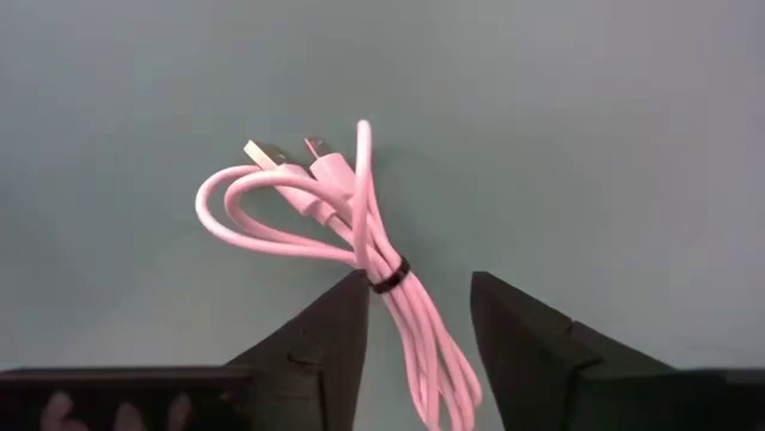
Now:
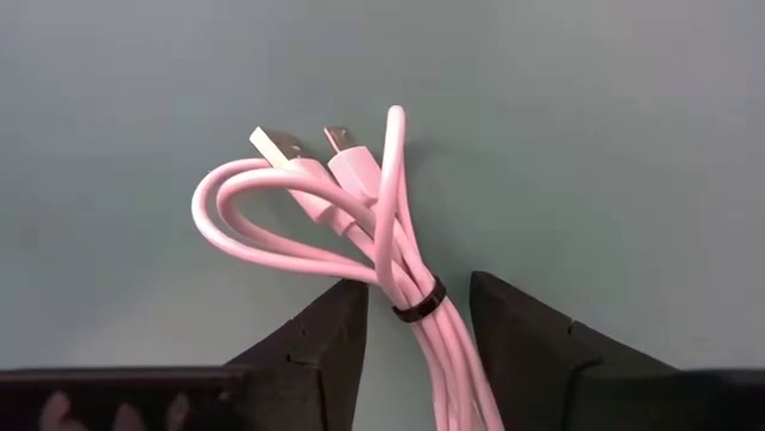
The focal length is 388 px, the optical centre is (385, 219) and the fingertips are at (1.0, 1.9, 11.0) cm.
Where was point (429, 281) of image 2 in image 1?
[396, 259]
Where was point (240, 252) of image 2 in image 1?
[241, 241]
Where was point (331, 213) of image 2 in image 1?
[316, 207]
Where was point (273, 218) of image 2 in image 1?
[263, 215]
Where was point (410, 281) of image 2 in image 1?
[381, 259]
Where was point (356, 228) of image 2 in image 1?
[336, 218]
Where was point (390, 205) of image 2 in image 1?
[363, 197]
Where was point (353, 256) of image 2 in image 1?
[334, 243]
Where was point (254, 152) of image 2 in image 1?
[245, 160]
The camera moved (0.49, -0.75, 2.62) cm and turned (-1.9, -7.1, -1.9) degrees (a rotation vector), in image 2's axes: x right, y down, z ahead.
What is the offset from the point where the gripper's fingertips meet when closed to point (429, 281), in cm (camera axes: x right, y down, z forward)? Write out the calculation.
Match in image 1: (396, 259)
Lens distortion: small
With the camera's turn undone = (396, 259) rotated by (1.9, 7.1, 1.9) degrees = (443, 248)
Disparity in y = 248 − 281 = -33 px
Pixels from centre = 248 − 219 = 29 px
Depth = (focal length × move down − pixels from centre × move ahead) ÷ disparity = (388 × (-0.75) − 29 × 2.62) ÷ (-33) = (-291 − 75.98) ÷ (-33) = -366.98 ÷ (-33) = 11.1 cm
Right of the camera = (x − centre x) × depth ÷ focal length = (429 − 385) × 11.1 ÷ 388 = 1.3 cm
Down from the camera = (y − centre y) × depth ÷ focal length = (281 − 219) × 11.1 ÷ 388 = 1.8 cm
From the fingertips = (right, down, depth) − fingertips = (1.3, 1.8, 11.1) − (1.0, 1.9, 11.0) = (0.3, -0.1, 0.1) cm
If I closed now, would that point be between the fingertips? yes
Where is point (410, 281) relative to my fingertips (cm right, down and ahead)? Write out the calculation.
Match in image 1: (381, 259)
Lens distortion: small
With the camera's turn undone = (381, 259) rotated by (1.9, 7.1, 1.9) degrees = (428, 247)
Disparity in y = 247 − 281 = -34 px
Pixels from centre = 247 − 219 = 28 px
Depth = (focal length × move down − pixels from centre × move ahead) ÷ disparity = (388 × (-0.75) − 28 × 2.62) ÷ (-34) = (-291 − 73.36) ÷ (-34) = -364.36 ÷ (-34) = 10.7 cm
Right of the camera = (x − centre x) × depth ÷ focal length = (410 − 385) × 10.7 ÷ 388 = 0.7 cm
Down from the camera = (y − centre y) × depth ÷ focal length = (281 − 219) × 10.7 ÷ 388 = 1.7 cm
From the fingertips = (right, down, depth) − fingertips = (0.7, 1.7, 10.7) − (1.0, 1.9, 11.0) = (-0.3, -0.2, -0.3) cm
If I closed now, would that point be between the fingertips? yes
